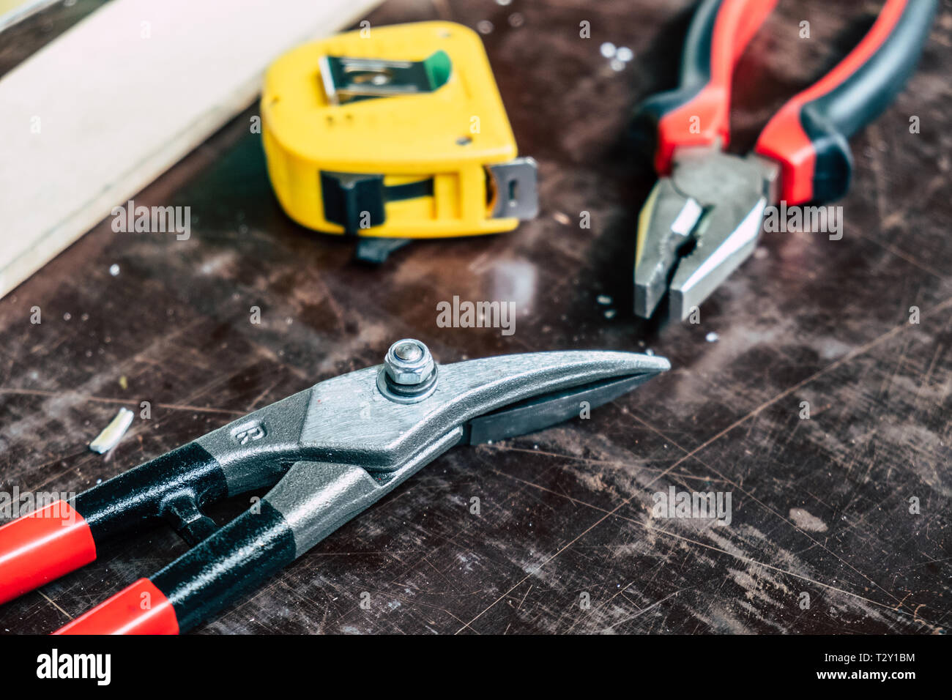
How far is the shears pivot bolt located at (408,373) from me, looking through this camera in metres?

0.319 m

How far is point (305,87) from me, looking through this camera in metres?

0.389 m

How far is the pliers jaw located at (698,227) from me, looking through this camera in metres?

0.369 m

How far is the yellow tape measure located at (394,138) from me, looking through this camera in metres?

0.373 m

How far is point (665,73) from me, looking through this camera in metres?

0.444 m

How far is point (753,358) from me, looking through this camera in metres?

0.361 m

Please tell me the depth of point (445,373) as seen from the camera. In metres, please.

0.328 m

